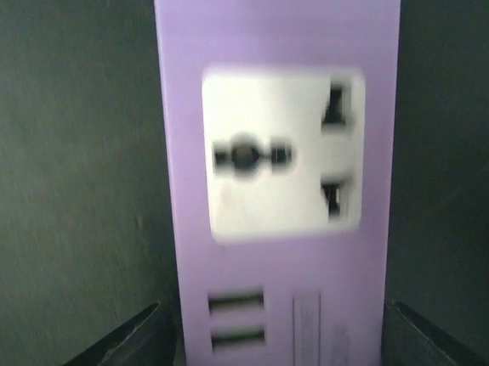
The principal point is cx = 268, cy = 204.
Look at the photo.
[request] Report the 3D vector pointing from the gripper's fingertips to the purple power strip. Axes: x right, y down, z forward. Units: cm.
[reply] (0.0, -1.7, -1.5)
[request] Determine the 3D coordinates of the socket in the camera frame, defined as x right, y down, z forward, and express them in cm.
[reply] (0.4, -1.1, 7.5)
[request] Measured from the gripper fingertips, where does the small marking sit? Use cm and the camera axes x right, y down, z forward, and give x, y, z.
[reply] (1.7, 0.6, -0.7)
